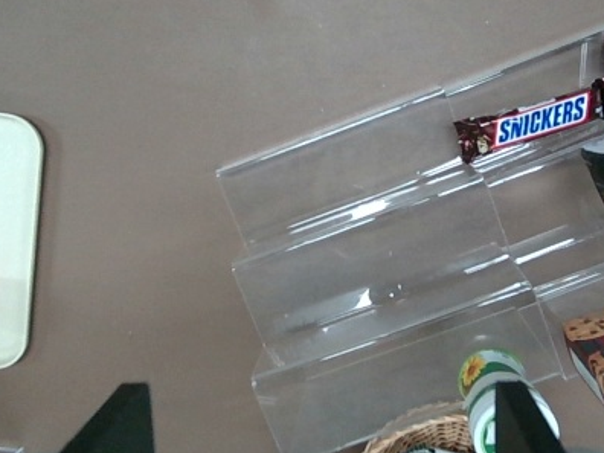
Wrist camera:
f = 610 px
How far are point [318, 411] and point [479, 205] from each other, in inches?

Approximately 8.5 in.

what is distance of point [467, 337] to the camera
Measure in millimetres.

Estimated at 468 mm.

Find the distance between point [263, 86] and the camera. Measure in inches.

I'd estimate 22.6 in.

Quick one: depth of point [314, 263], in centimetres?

Its depth is about 57.8 cm.

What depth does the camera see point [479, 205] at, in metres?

0.480 m.

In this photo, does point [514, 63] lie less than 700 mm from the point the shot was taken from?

yes

